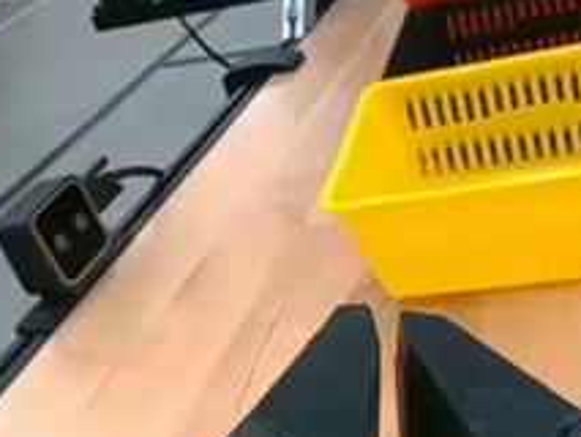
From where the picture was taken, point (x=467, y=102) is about 41.2 cm away.
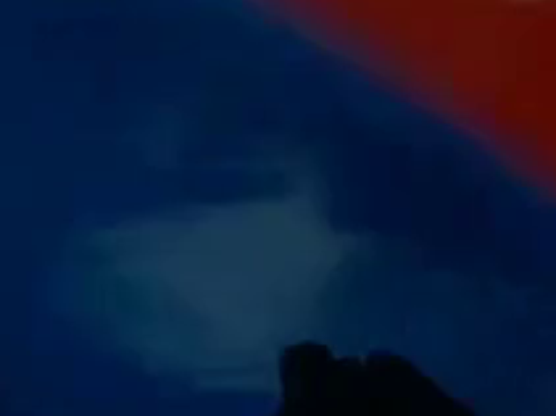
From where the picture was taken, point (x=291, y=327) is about 18.1 cm away.
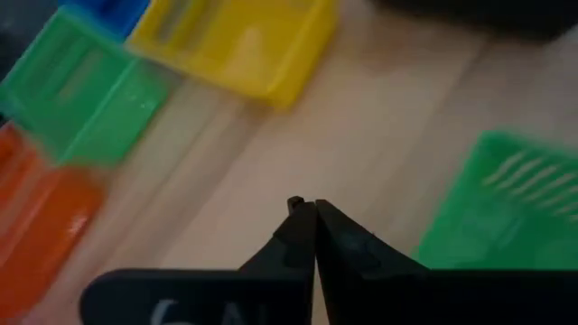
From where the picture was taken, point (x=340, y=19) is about 24.6 cm away.
